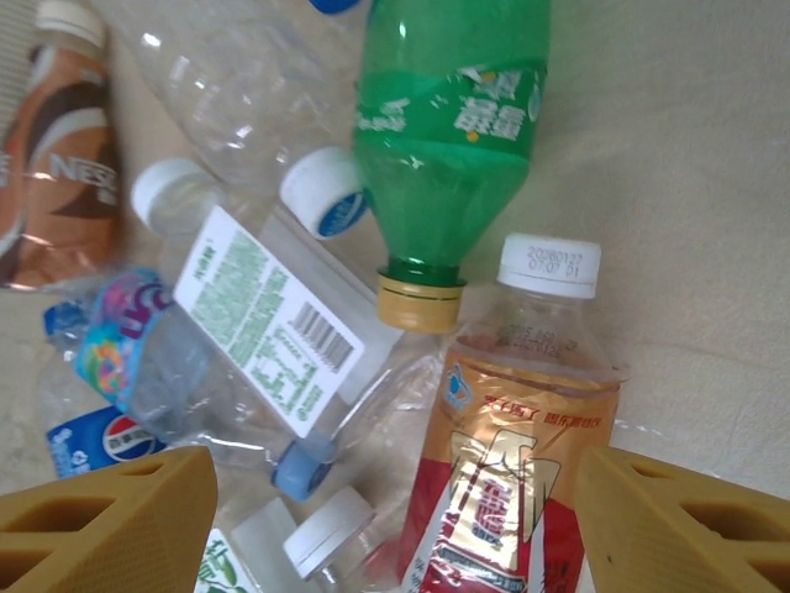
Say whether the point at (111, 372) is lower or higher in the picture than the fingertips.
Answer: Higher.
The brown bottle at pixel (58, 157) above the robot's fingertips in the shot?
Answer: Yep.
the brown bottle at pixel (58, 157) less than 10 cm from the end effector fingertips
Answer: Nope.
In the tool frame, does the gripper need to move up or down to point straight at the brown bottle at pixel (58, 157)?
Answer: Up.
